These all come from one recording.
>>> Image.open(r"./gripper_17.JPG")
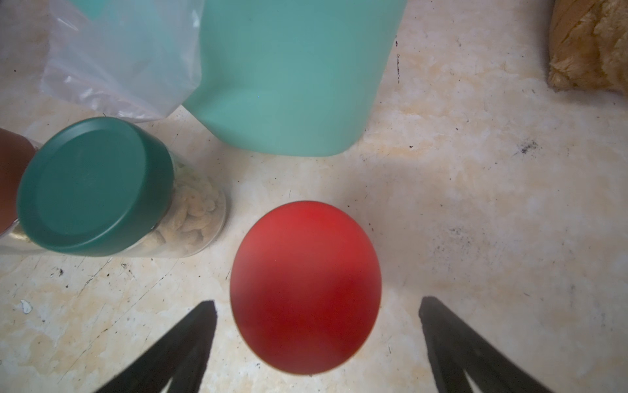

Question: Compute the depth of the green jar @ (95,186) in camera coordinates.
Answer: approximately 13.2cm

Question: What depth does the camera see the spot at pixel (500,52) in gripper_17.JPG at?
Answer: approximately 27.2cm

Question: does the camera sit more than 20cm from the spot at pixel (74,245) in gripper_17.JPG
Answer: no

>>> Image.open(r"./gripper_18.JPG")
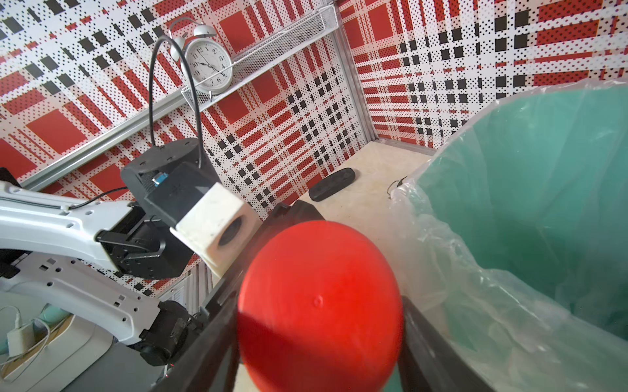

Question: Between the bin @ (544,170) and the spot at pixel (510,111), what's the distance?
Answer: approximately 7.9cm

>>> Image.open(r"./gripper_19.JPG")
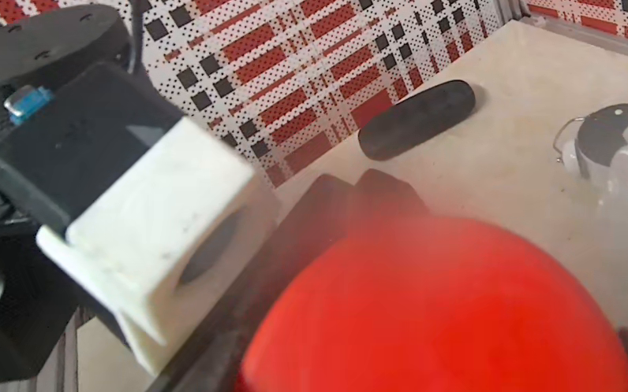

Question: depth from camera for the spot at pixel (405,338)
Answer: approximately 8.1cm

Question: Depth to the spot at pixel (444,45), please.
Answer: approximately 83.3cm

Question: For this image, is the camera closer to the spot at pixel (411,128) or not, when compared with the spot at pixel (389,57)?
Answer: yes

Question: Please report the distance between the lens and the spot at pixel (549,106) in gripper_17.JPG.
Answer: approximately 24.9cm

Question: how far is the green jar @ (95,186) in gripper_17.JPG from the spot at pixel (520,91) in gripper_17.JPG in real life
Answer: approximately 40.5cm

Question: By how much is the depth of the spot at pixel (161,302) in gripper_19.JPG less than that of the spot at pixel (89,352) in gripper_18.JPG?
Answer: 46.5cm

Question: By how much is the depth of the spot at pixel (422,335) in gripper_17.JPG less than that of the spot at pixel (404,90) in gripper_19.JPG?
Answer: 64.7cm

